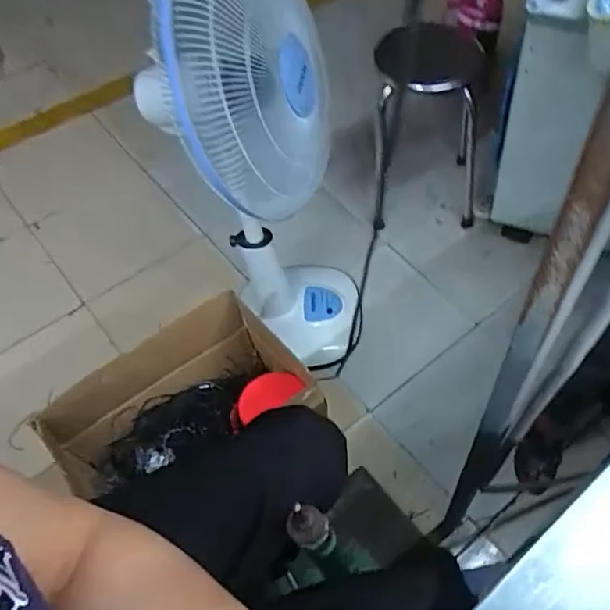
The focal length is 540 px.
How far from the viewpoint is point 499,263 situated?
5.199ft

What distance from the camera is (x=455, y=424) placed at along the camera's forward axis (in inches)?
53.05

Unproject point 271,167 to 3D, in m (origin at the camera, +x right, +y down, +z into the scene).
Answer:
(-0.055, -0.262, 1.101)

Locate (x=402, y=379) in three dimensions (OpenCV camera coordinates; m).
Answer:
(0.287, 0.220, 1.527)

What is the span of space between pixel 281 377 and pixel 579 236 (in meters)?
0.861

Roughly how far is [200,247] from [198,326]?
57.7 cm

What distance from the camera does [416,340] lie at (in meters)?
1.533

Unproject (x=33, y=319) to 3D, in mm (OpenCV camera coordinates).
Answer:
(-777, 52, 1762)

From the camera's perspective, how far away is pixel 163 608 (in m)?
0.342

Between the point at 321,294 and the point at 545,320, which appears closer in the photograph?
the point at 545,320

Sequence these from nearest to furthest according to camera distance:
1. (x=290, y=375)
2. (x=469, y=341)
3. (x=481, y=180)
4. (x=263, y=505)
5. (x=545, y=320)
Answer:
(x=545, y=320), (x=263, y=505), (x=290, y=375), (x=469, y=341), (x=481, y=180)

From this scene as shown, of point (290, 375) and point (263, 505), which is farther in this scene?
point (290, 375)

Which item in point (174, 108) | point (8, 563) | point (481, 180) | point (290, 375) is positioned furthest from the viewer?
point (481, 180)

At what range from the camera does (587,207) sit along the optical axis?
1.058 feet

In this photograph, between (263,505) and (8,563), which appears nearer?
(8,563)

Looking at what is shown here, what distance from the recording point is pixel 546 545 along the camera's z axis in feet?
1.491

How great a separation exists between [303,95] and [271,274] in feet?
2.468

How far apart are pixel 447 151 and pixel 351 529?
3.941 ft

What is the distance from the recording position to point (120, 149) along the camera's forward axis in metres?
2.096

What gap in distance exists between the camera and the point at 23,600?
0.837ft

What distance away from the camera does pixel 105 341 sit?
166.2cm

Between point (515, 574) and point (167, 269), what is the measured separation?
1477 mm

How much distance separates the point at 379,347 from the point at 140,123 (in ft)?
4.017
